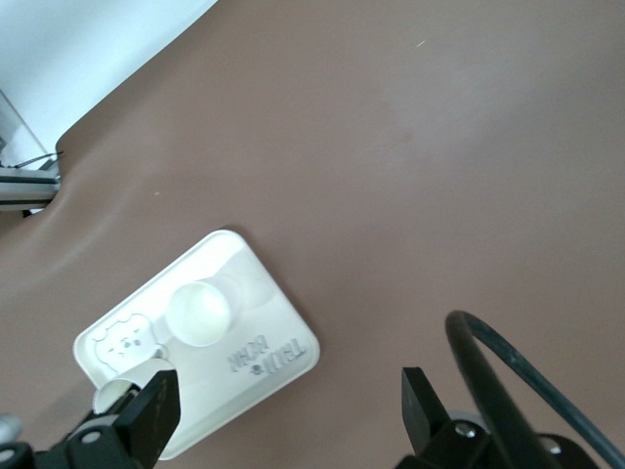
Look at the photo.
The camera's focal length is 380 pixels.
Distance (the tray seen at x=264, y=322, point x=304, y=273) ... 0.087 m
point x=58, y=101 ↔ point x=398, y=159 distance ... 0.463 m
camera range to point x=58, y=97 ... 0.508 m
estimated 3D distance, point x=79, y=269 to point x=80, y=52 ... 0.294 m
